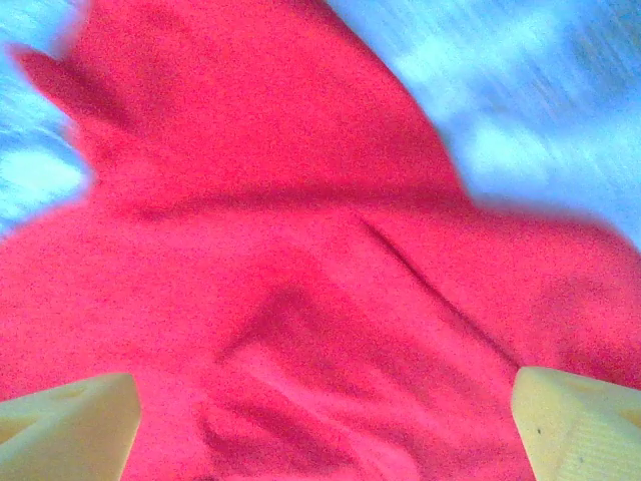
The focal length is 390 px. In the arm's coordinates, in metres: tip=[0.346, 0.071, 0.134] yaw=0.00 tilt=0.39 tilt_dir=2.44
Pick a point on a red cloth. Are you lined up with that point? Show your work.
Red cloth: at (276, 255)
Where the gripper would land: (391, 265)
Error right in the picture: about -0.064 m
Error up in the picture: about 0.002 m
Picture right, in the arm's axes = (cos(yaw), sin(yaw)) = (cos(0.00), sin(0.00)) = (1.000, 0.000)
Picture up, in the arm's axes = (-sin(yaw), cos(yaw)) = (0.000, 1.000)
Move = error right * picture right + error up * picture up = -0.064 * (1.000, 0.000) + 0.002 * (0.000, 1.000) = (-0.064, 0.002) m
New position = tip + move = (0.346, 0.071) + (-0.064, 0.002) = (0.282, 0.073) m
Distance to move = sqrt((-0.064)^2 + 0.002^2) = 0.064 m
Lined up (within 0.02 m)? 0.064 >= 0.02, so no
